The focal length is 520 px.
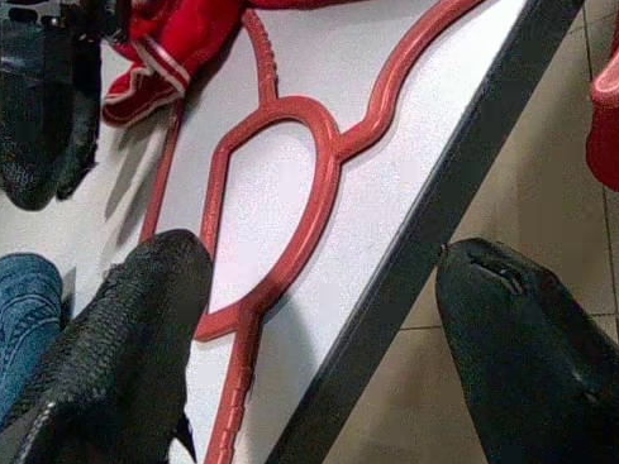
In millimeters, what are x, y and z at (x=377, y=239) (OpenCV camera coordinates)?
(17, 2, 127)

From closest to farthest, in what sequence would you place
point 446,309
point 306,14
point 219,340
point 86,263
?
1. point 446,309
2. point 219,340
3. point 306,14
4. point 86,263

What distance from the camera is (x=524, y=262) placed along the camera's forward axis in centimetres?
8.5

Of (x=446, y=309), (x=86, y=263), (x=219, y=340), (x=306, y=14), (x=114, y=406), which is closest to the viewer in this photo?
(x=114, y=406)

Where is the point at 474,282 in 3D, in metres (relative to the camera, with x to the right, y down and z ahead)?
(0.028, 0.009, 0.089)

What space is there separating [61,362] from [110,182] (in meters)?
0.284

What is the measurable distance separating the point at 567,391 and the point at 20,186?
217 millimetres

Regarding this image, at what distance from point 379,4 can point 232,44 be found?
10.9 cm

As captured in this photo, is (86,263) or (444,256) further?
(86,263)

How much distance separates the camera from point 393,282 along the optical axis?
0.405 feet

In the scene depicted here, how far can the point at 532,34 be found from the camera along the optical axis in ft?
0.401

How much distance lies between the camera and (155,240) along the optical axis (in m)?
0.094

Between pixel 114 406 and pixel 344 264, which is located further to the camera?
pixel 344 264

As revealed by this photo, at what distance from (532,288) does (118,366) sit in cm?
5.8

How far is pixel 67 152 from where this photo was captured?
225 millimetres

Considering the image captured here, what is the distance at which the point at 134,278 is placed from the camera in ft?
0.251

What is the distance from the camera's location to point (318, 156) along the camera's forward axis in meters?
0.154

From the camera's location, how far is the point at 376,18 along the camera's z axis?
0.169 m

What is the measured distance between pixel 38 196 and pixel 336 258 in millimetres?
151

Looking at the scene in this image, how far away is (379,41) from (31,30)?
13.9 centimetres

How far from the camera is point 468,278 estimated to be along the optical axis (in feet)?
0.297

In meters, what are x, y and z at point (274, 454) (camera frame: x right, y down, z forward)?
(-0.009, 0.053, 0.122)

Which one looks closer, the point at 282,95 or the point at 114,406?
the point at 114,406
